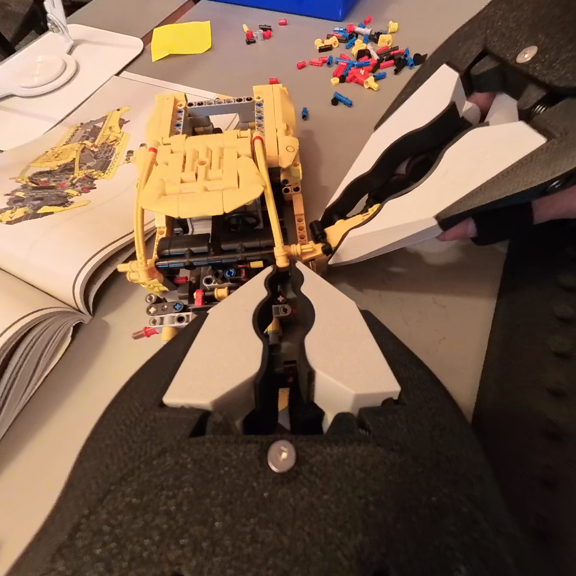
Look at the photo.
Operator: Measure the straight-line distance from the spot at pixel x=160, y=8 to the spot at pixel x=273, y=516. Report lengths in millimeters. Number only.
Robot: 585
Operator: Need depth of the spot at pixel x=570, y=455 from the camera. Report lengths in millimeters. Number only.
Robot: 116
Operator: Tell me the distance from the viewpoint to the spot at pixel x=139, y=280. Report lengths in millimeters. Number only.
Robot: 140
Operator: What is the true 3D distance from the spot at pixel x=378, y=232 to the spot at pixel x=11, y=297? Report lengths in millimeters. Number only.
Robot: 234
Operator: ok so the spot at pixel x=337, y=160 and the spot at pixel x=273, y=516, which one is further away from the camera in this shot
Robot: spot at pixel x=337, y=160
Operator: Report the point-to-point distance between the spot at pixel x=337, y=160 and the spot at pixel x=570, y=455. Report lengths in millimeters. Number only.
Robot: 243
Operator: how about the spot at pixel x=11, y=297, is it farther than 100 millimetres from the camera
Yes or no?
Robot: yes
Operator: Under 65 millimetres from the camera, the spot at pixel x=378, y=232? Yes or no?
Robot: no
